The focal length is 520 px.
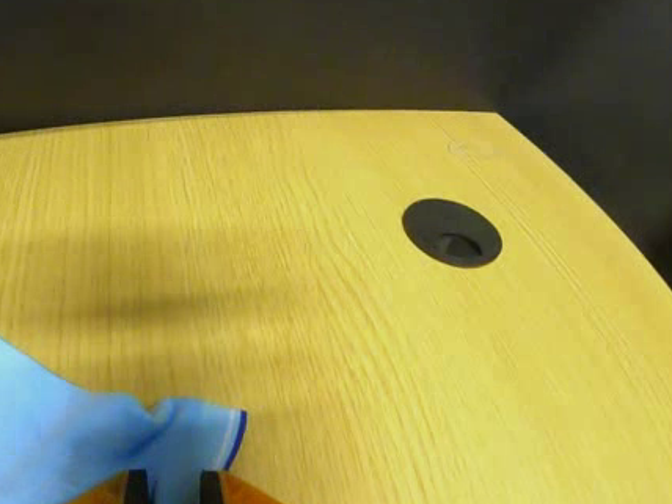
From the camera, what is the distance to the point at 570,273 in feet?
0.870

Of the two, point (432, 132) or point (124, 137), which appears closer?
point (124, 137)

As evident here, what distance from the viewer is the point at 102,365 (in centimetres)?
16.3

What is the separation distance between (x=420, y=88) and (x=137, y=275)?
0.847ft

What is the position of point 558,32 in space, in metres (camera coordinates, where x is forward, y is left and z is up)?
(0.332, -0.188, 0.184)

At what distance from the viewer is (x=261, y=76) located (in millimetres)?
296

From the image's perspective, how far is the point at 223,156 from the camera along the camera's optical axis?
285mm

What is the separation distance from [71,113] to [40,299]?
155 millimetres

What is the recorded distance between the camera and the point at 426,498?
152 mm

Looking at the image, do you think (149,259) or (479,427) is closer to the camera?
(479,427)

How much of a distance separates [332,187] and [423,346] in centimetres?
11.8

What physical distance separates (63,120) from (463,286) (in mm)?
256

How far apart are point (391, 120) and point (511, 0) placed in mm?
137

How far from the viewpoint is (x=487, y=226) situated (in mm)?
279

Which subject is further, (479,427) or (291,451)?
(479,427)

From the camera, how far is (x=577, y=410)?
0.193 meters

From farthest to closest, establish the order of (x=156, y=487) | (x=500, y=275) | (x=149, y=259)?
(x=500, y=275)
(x=149, y=259)
(x=156, y=487)

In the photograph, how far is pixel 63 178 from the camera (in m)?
0.243

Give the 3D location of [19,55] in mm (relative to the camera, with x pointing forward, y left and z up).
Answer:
(214, 162, 125)

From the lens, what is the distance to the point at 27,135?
0.268 m

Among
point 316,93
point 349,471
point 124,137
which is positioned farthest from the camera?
point 316,93

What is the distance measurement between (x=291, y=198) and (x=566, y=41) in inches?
10.99

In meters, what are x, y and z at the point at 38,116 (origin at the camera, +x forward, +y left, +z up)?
(0.258, 0.176, 0.097)
